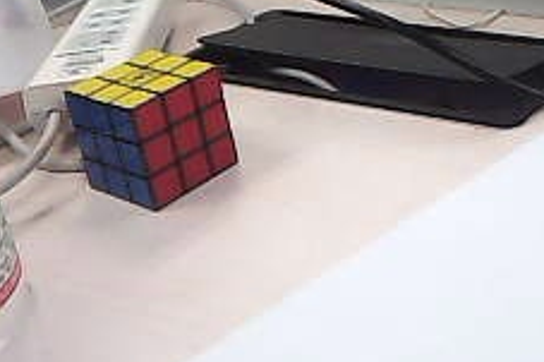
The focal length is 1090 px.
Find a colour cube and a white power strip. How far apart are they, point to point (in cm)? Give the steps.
Colour cube: at (149, 118), depth ≈ 53.6 cm
White power strip: at (123, 22), depth ≈ 70.5 cm
Offset in the image plane ≈ 7.2 cm
Depth offset = 70.5 − 53.6 = 16.9 cm
Distance = √(offset in the image plane² + depth offset²) = √(7.2² + 16.9²) = 18.4 cm
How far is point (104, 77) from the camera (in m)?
0.568
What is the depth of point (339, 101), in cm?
63.8
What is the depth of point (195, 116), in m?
0.557
